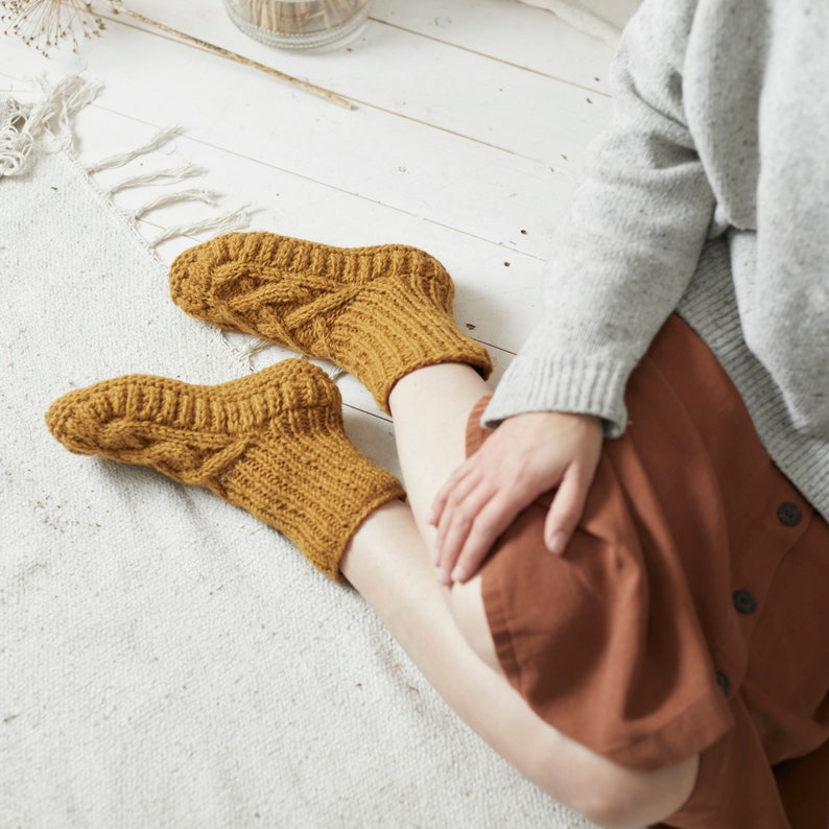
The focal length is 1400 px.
- Width of the cable knit sock near column 240, row 448 please. Give it in millimetres.
- Roughly 100 mm.
- What distance separates the white tassel near column 158, row 178 from the camera? Give it in millimetres.
- Roughly 1228 mm.
- Longest side of the cable knit sock near column 240, row 448 — how long? Give it in millimetres.
- Roughly 267 mm.
- Between the white tassel near column 158, row 178 and the cable knit sock near column 240, row 448, what's the distance? Give it in millimetres.
- Roughly 319 mm.
